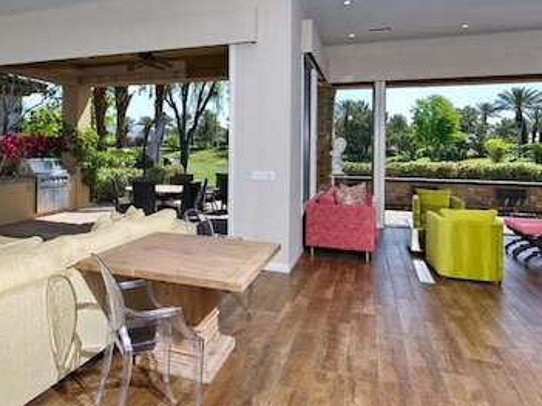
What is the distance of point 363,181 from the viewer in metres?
9.62

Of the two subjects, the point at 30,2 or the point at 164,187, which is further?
the point at 164,187

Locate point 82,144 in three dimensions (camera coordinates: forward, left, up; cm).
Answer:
(1025, 436, 136)

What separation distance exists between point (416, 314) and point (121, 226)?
2.60 meters

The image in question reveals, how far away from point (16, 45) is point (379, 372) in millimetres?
6369

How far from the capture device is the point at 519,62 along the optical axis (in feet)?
27.0

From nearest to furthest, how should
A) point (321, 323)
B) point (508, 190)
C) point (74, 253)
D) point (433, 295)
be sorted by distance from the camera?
point (74, 253), point (321, 323), point (433, 295), point (508, 190)

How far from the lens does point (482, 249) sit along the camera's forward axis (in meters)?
5.31

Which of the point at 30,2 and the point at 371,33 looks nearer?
the point at 30,2

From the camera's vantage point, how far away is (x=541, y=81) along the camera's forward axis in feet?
28.8

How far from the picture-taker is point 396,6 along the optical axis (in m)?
6.75

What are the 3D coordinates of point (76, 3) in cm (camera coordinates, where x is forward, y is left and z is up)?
(605, 266, 273)

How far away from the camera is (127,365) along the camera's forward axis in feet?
6.85

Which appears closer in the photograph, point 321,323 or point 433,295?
point 321,323

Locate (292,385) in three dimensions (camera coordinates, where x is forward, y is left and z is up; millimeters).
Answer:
(2764, -111, -1055)

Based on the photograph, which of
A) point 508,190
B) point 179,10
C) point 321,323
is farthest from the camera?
point 508,190

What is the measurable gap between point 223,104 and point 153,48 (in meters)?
7.22

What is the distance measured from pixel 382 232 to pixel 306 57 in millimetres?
3622

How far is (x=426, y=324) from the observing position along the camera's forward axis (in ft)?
13.0

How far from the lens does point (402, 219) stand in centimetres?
1032

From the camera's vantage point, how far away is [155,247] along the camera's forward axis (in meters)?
2.85

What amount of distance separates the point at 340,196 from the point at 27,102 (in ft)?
25.9

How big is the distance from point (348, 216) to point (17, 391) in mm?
4802
